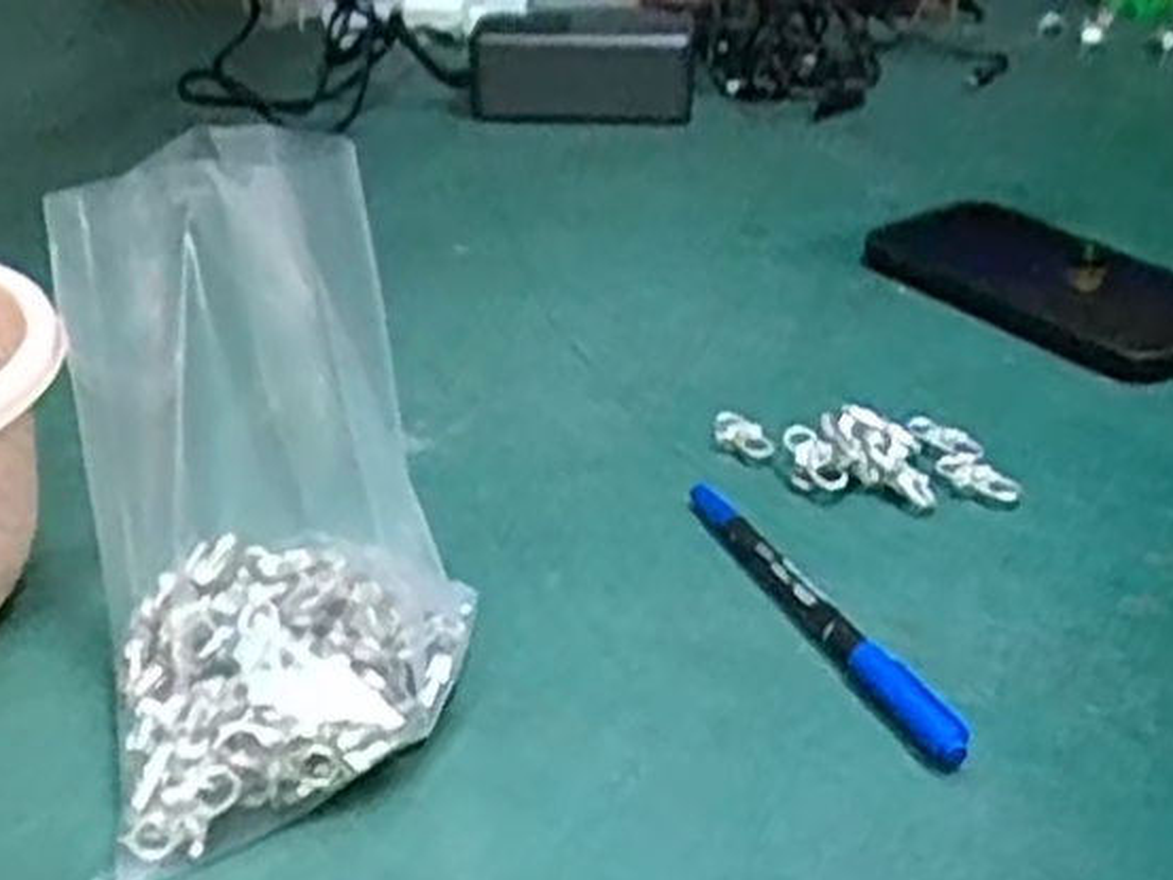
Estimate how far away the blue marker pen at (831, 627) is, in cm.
42.2
